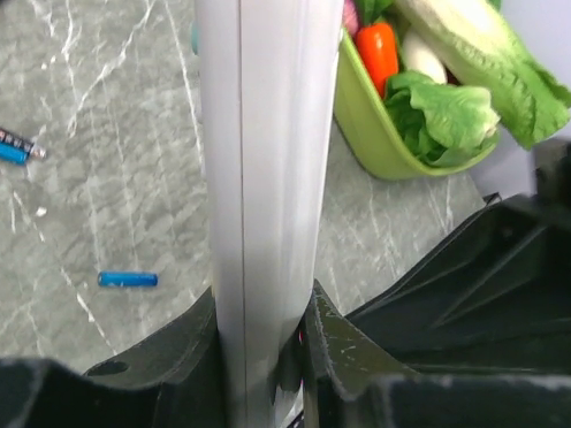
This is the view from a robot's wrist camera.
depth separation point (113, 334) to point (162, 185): 6.3 centimetres
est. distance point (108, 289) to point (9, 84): 17.1 centimetres
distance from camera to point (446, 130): 47.5 centimetres
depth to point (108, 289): 33.6 centimetres
